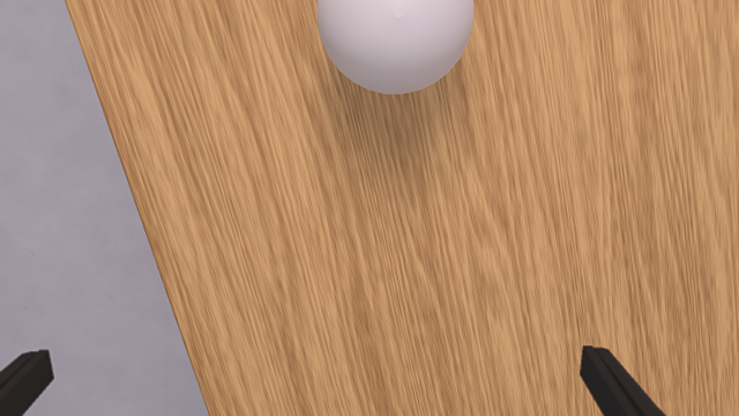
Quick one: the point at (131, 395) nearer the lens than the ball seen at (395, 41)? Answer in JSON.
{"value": false}
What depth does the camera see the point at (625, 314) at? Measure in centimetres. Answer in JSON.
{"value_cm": 33.6}
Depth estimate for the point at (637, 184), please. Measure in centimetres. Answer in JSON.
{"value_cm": 31.5}
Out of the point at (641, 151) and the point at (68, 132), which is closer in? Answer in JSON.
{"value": "point at (641, 151)"}
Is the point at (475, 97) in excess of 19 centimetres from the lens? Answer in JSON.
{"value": true}
